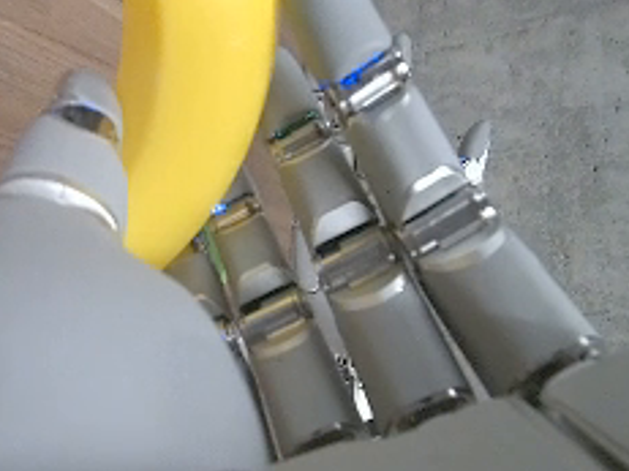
Can you tell me which is farther away, the spot at x=600, y=4 or the spot at x=93, y=61? Answer: The spot at x=600, y=4
Give the depth of the spot at x=96, y=12 relative to the camera. Answer: Around 397 millimetres
how much farther is the spot at x=535, y=31 compared to the spot at x=61, y=55 Answer: Around 531 millimetres
depth from camera for the spot at x=556, y=110 Answer: Around 868 millimetres
what is distance of the spot at x=565, y=159 to the camera Answer: Around 856 millimetres
